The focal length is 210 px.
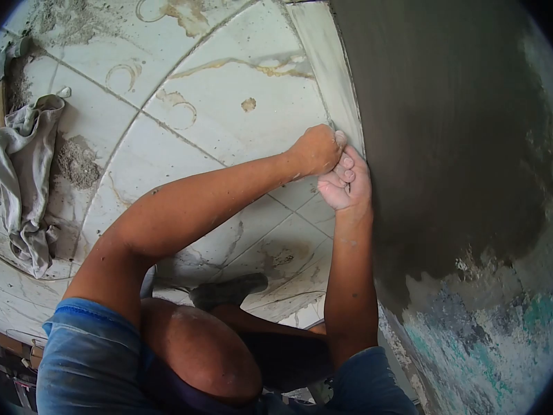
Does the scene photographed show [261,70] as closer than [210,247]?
Yes

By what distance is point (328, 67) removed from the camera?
0.222 meters

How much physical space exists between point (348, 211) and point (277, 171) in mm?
130

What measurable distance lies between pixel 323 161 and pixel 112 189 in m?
0.319

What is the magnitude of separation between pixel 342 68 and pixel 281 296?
108.4cm

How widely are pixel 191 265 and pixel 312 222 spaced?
1.158 ft

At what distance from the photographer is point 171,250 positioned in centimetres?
21.5

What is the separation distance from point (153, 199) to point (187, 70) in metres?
0.158

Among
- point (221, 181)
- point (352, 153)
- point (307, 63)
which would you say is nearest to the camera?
point (221, 181)

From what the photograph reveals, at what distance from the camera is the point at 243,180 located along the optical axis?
0.770ft

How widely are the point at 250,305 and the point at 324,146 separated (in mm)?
945

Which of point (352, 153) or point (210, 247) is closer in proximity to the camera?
point (352, 153)

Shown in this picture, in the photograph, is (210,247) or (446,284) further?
(210,247)

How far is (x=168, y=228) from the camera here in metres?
0.197

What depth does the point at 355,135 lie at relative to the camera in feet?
0.972

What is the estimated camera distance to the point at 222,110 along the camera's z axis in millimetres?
262

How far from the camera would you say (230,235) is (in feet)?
1.566

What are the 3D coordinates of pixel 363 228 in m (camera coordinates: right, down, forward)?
(0.130, 0.031, 0.300)

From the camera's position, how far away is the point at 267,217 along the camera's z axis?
49.4 cm

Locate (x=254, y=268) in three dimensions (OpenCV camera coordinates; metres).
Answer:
(-0.070, 0.195, 0.662)

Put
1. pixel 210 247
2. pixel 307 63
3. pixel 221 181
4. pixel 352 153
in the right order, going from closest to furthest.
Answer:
pixel 221 181 → pixel 307 63 → pixel 352 153 → pixel 210 247

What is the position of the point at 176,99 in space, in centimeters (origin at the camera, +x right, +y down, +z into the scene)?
(-12.4, -13.7, 22.1)

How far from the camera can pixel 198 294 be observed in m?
0.593
